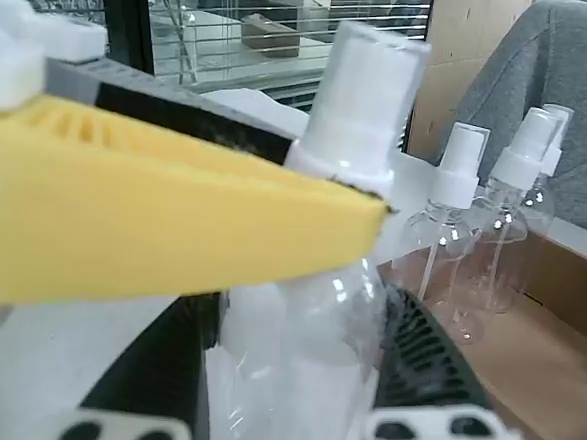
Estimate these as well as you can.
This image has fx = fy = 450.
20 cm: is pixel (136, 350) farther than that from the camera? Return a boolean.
False
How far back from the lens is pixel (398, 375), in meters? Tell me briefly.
Pixel (398, 375) appears at a camera distance of 0.090 m.
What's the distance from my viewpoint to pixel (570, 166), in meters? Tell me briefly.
Relative to the camera, pixel (570, 166) sits at a depth of 0.468 m.
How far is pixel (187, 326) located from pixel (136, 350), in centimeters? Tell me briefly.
The vector from pixel (187, 326) to pixel (136, 350) has a length of 1.3 cm.
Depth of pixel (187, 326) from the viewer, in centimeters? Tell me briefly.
The z-distance from the camera to pixel (187, 326) is 10.4 cm.
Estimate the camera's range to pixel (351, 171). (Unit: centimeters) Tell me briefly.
Pixel (351, 171) is at a depth of 8.9 cm.
